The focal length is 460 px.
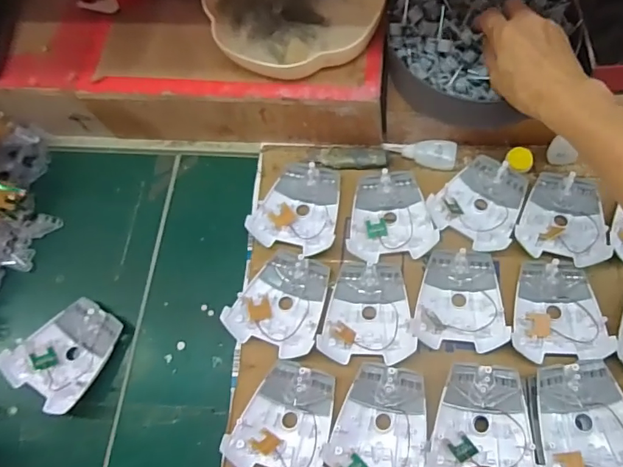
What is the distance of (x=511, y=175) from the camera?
0.512m

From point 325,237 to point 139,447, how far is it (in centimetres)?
29.4

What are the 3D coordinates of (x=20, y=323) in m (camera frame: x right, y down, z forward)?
(-0.339, 0.109, 0.604)

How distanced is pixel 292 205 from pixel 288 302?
116 millimetres

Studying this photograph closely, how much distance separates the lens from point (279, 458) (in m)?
0.453

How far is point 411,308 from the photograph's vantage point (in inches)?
18.79

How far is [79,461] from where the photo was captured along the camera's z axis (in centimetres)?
51.4

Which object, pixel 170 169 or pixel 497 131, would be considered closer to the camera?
pixel 497 131

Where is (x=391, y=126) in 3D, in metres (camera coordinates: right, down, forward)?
(0.100, -0.130, 0.555)

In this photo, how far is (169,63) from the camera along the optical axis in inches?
22.77

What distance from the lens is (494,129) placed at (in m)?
0.539

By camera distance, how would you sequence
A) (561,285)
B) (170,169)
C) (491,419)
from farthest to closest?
(170,169) > (561,285) > (491,419)

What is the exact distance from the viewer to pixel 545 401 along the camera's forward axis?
404 millimetres

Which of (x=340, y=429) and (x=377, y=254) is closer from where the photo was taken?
(x=340, y=429)

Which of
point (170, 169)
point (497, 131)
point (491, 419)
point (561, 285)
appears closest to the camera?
point (491, 419)

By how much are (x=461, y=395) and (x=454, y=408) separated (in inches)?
0.56

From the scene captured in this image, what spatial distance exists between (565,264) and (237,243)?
0.378m

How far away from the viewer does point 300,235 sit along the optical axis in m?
0.537

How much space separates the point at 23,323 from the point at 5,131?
23.5cm

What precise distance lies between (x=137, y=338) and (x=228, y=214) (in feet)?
0.570

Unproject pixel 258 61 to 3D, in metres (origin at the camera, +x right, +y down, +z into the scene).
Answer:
(-0.053, -0.189, 0.531)

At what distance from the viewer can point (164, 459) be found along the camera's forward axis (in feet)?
1.610

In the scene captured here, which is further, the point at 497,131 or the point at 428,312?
the point at 497,131
